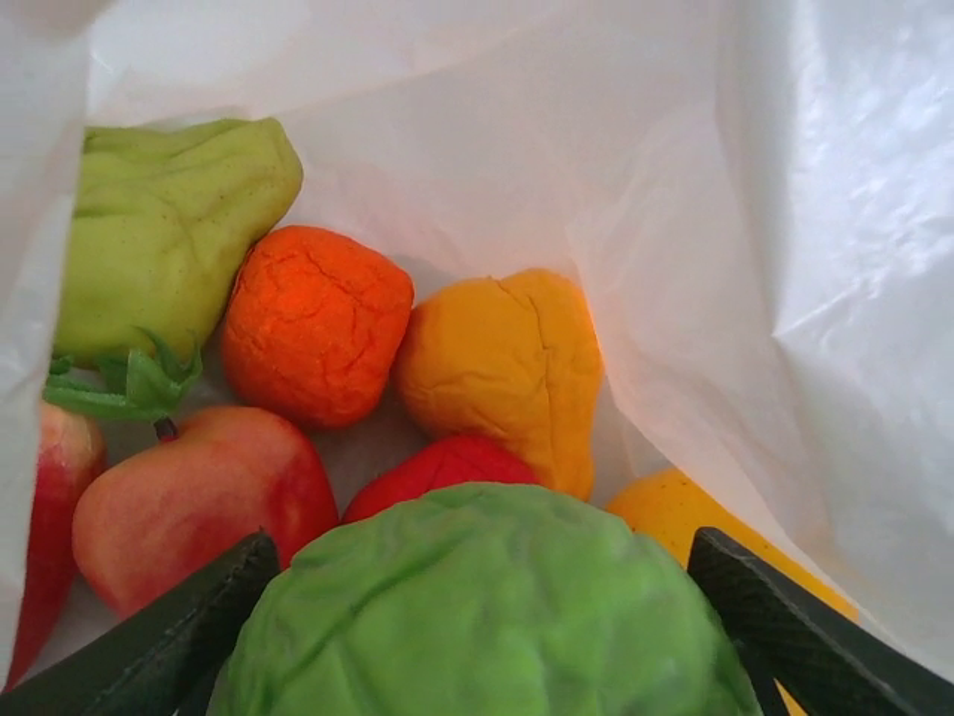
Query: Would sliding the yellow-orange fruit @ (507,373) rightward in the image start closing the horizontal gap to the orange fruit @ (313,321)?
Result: no
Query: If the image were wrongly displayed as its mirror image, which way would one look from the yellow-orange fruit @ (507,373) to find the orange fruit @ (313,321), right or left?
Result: right
